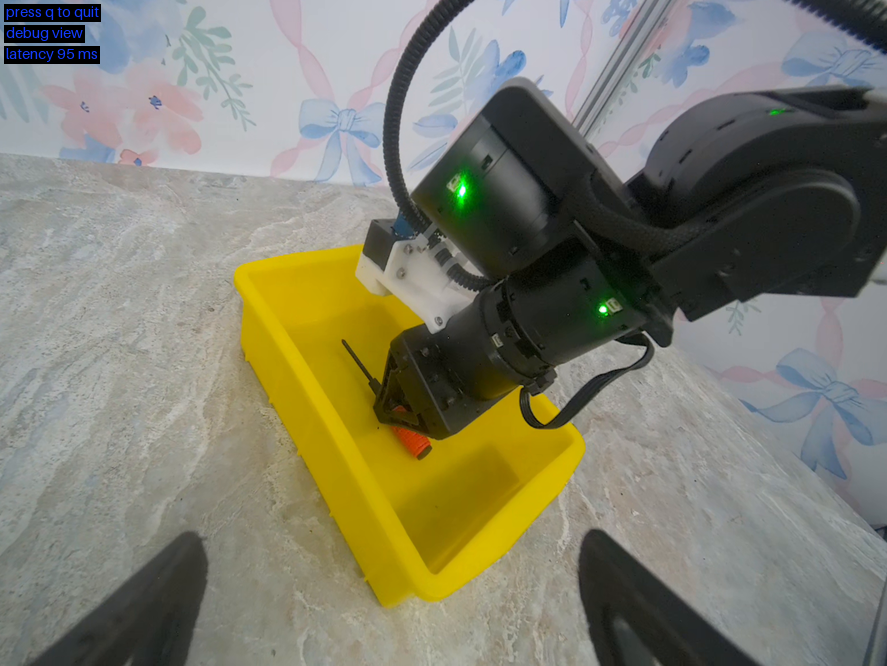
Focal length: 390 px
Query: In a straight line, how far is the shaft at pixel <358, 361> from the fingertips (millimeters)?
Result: 262 millimetres
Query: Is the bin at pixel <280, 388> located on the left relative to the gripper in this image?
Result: Yes
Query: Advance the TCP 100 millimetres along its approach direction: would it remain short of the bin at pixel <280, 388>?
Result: Yes
